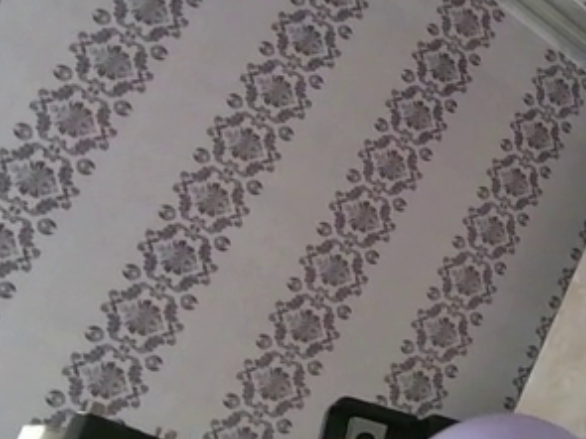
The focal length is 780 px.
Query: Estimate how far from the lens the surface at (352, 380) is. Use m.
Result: 0.763m
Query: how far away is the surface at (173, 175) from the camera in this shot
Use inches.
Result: 28.5in
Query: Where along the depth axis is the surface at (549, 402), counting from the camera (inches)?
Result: 27.1in
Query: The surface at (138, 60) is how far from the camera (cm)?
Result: 71.8cm
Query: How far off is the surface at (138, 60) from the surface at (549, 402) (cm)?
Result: 48.0cm
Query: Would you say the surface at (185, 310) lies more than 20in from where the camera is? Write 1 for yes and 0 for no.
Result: 1
